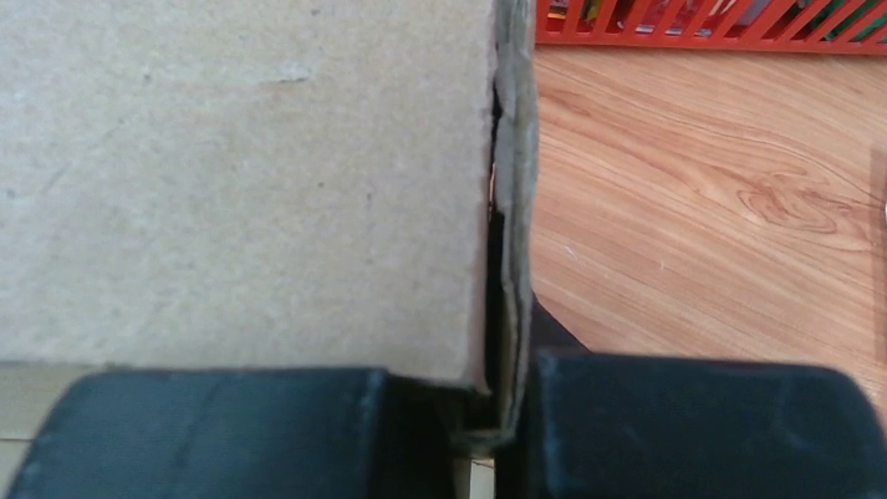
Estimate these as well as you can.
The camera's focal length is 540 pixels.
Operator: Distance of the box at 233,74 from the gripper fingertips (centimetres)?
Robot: 9.2 centimetres
